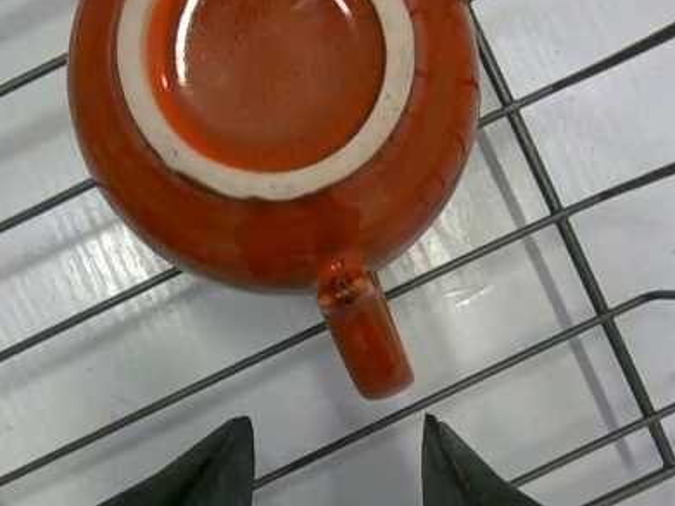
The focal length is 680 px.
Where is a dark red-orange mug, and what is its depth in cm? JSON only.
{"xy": [273, 94], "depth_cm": 11.7}
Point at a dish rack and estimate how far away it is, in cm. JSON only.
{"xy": [646, 306], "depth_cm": 20.5}
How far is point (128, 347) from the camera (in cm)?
19.9
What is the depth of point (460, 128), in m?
0.125
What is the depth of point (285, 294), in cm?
13.2
